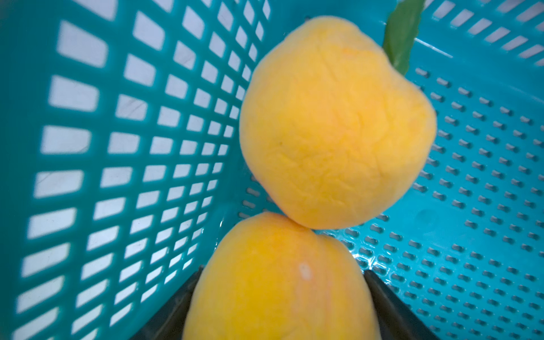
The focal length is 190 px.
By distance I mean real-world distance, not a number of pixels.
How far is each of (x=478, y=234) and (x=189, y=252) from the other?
0.195 meters

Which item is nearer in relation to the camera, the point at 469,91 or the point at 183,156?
the point at 183,156

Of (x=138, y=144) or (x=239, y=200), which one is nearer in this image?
(x=138, y=144)

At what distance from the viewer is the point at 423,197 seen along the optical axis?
128mm

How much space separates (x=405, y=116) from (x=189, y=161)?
0.089m

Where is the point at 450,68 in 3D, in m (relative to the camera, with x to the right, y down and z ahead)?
(0.105, -0.058, 0.116)

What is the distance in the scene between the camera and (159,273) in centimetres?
10.1

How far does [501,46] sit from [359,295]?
14.4 cm

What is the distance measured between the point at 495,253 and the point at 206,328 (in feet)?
0.620

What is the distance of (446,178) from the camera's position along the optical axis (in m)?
0.126

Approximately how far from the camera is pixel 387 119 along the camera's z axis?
0.061m

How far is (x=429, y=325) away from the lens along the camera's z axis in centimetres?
14.6

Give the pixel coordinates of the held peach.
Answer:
(279, 279)

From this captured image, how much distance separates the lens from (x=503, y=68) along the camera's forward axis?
0.359ft

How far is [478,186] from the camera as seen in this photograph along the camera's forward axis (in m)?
0.126

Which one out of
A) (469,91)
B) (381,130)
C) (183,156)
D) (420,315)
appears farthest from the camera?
(420,315)

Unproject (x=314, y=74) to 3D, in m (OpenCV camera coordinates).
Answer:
(0.012, -0.029, 0.062)

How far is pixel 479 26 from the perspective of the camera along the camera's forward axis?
10.0 cm
